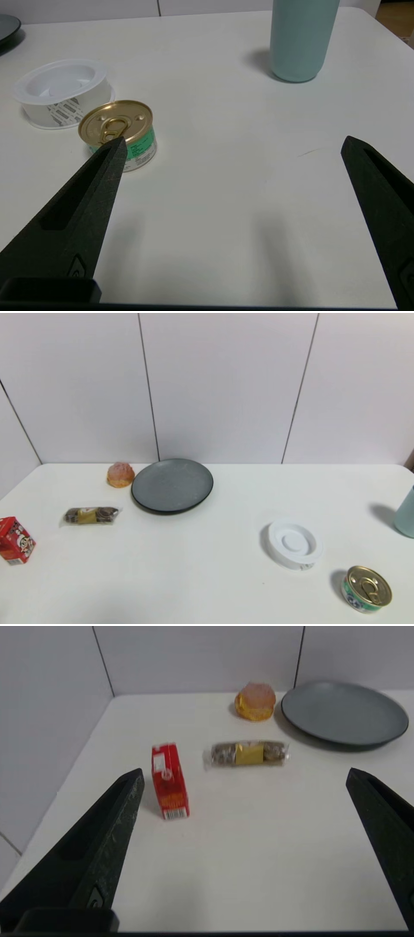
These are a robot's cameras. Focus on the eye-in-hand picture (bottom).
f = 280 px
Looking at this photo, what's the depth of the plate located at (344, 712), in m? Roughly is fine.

Approximately 0.53 m

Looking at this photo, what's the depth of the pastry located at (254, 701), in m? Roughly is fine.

Approximately 0.50 m

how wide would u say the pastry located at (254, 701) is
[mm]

Approximately 75 mm

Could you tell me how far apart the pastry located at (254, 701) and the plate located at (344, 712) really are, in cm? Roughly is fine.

Approximately 18 cm

